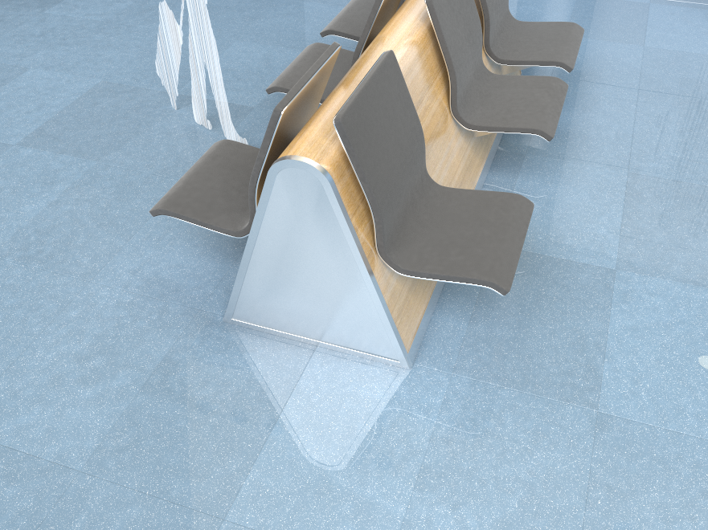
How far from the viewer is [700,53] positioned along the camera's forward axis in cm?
431

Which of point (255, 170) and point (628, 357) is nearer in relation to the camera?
point (255, 170)

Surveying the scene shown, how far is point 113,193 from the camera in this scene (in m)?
3.31

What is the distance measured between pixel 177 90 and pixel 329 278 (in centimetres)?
191

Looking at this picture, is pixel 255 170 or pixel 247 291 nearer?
pixel 255 170

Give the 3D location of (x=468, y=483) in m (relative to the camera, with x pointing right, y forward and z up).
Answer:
(0.34, 2.15, -0.66)

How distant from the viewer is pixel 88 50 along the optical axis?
446cm

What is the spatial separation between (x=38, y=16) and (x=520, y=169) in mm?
3520

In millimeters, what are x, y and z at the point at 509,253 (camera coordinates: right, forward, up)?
(509, 2324, 38)

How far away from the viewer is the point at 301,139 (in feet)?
7.07

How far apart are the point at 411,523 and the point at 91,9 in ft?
14.2

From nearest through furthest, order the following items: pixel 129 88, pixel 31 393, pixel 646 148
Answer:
pixel 31 393 → pixel 646 148 → pixel 129 88

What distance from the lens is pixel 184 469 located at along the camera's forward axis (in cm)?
221

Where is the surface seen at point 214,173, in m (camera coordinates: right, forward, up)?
(-0.53, 2.70, 0.34)

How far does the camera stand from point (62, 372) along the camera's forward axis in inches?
99.0

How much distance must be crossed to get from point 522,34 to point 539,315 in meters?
1.71

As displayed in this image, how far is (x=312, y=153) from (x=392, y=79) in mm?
457

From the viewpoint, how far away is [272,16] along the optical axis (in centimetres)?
483

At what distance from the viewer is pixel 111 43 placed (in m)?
4.54

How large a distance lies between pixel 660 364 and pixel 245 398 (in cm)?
144

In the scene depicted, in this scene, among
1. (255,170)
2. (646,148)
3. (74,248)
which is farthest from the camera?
(646,148)

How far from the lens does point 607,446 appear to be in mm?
2229

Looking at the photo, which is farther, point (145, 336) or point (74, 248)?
point (74, 248)
